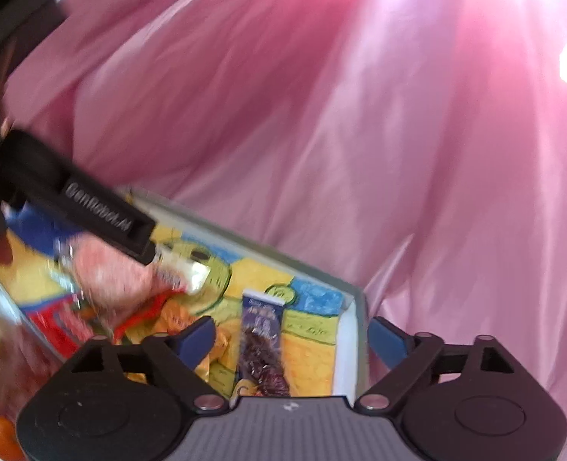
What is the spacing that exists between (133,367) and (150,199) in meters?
0.33

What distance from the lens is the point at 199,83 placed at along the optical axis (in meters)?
0.36

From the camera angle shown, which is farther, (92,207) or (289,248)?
(289,248)

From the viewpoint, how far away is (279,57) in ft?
1.37

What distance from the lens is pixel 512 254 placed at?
29.4 centimetres

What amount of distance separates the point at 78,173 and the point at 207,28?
31.3 cm

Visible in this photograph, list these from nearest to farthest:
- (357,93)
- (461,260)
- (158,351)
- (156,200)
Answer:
(158,351), (357,93), (461,260), (156,200)

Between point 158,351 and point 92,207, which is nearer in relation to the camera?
point 158,351

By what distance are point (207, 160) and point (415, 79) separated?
1.036 ft

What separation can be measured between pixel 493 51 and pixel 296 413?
529mm

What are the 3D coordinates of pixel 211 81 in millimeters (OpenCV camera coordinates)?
(-111, -231, 379)

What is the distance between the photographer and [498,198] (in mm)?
304

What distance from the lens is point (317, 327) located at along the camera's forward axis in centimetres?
27.9

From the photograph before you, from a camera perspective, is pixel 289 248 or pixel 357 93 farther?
pixel 289 248

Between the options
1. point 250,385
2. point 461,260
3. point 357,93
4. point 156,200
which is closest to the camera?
point 250,385

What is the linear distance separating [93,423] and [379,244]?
1.036 feet

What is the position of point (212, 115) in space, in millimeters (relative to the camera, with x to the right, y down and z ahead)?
(-116, -190, 425)

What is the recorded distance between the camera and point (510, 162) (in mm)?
298

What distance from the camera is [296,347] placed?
0.790 feet

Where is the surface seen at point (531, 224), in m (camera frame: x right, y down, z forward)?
(0.356, -0.018, 0.288)

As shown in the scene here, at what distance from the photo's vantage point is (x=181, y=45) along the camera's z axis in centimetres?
28.4

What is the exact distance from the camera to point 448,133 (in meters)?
0.30

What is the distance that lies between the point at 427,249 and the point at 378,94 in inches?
7.82
